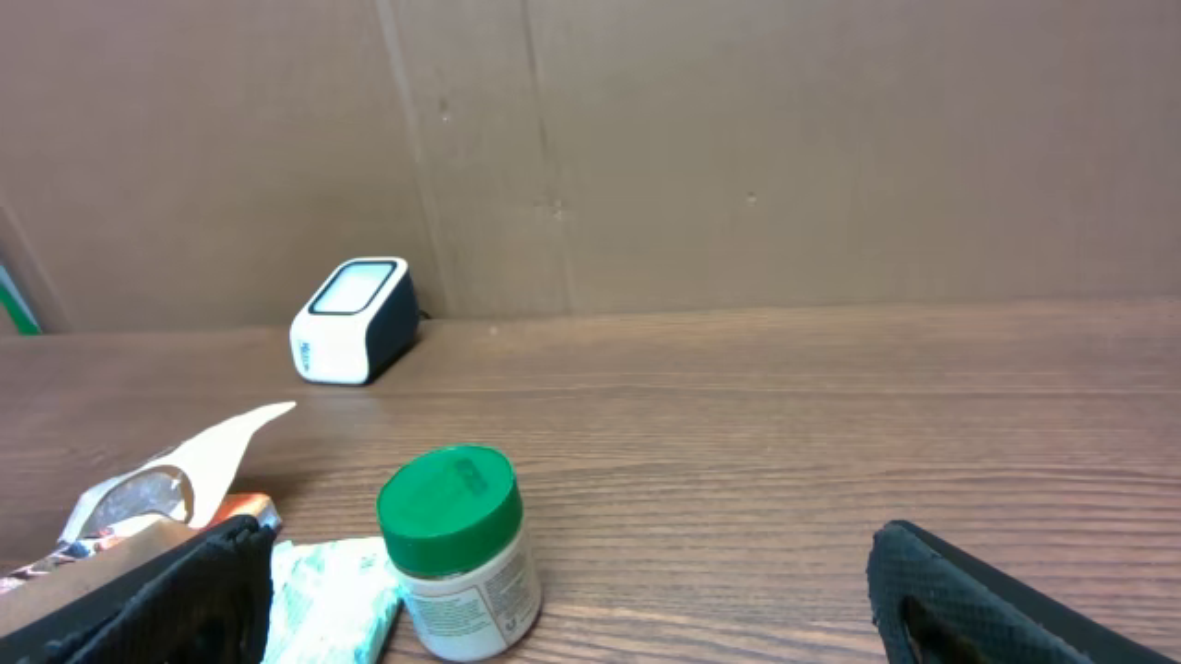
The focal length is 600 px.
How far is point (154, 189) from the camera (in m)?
0.731
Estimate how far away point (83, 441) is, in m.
0.545
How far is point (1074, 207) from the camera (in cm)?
52.0
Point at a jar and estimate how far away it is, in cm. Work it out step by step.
Position in the image: (449, 498)
Edges: (394, 570), (527, 537)
Span in pixels = sqrt((527 - 394)^2 + (570 - 537)^2) = 137 px
Real span: about 6.1 cm
Distance from the camera = focal length * real span / span in pixels = 600 * 6.1 / 137 = 26.7 cm
